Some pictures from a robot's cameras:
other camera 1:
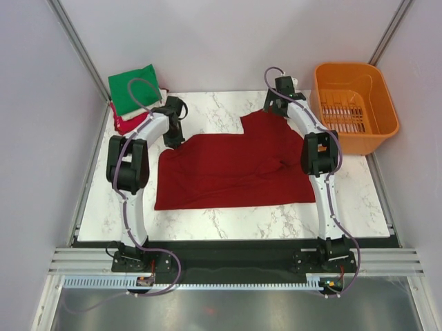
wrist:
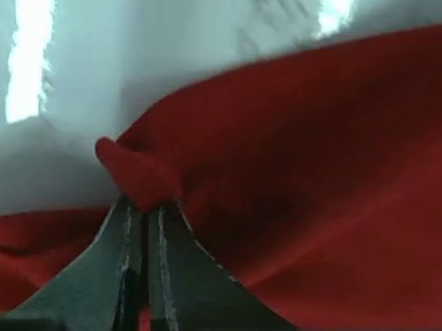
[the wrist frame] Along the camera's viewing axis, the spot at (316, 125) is 6.1 inches out.
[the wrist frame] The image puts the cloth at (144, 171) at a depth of 5.8 inches.
